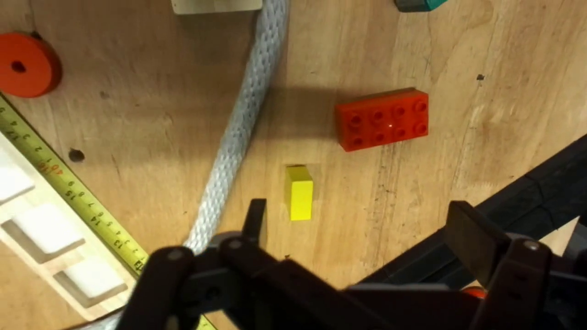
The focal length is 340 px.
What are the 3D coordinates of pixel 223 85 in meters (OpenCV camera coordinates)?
(-0.049, -0.056, 0.231)

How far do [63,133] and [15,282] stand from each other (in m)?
0.133

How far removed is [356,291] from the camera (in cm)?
9.6

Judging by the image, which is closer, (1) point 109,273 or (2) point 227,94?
(2) point 227,94

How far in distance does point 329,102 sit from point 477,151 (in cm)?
13.9

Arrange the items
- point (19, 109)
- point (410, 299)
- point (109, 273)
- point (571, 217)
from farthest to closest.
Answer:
point (571, 217) → point (109, 273) → point (19, 109) → point (410, 299)

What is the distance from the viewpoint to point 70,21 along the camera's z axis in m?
0.202

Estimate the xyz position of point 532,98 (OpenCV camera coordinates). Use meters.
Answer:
(0.193, -0.056, 0.274)

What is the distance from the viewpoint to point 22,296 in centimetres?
26.7

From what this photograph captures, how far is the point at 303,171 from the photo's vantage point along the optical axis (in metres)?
0.256

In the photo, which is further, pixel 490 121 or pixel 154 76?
pixel 490 121

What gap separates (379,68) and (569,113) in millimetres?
178

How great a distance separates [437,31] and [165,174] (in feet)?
0.731

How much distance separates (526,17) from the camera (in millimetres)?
246

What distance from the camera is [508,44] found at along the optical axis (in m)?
0.252

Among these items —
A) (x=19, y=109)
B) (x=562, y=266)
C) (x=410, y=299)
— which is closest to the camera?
(x=410, y=299)

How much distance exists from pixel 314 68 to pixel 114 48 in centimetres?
13.0

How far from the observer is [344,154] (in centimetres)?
26.6

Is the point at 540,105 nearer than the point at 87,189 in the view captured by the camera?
No

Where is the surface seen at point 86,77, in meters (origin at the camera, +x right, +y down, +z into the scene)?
(-0.134, -0.058, 0.215)

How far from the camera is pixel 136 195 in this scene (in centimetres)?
25.2

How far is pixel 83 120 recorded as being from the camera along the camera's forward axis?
0.739 feet

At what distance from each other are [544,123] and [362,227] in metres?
0.176
